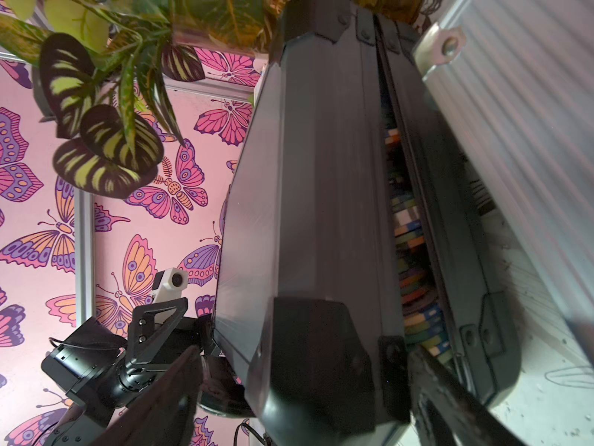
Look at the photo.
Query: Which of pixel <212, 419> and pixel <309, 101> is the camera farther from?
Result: Pixel <212, 419>.
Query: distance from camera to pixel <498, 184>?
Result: 8.4 centimetres.
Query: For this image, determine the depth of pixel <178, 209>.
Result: 69.0 centimetres.
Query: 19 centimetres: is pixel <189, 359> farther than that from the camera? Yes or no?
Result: No.
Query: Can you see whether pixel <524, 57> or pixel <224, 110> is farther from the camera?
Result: Pixel <224, 110>.
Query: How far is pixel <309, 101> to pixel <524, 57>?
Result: 7.8 centimetres.
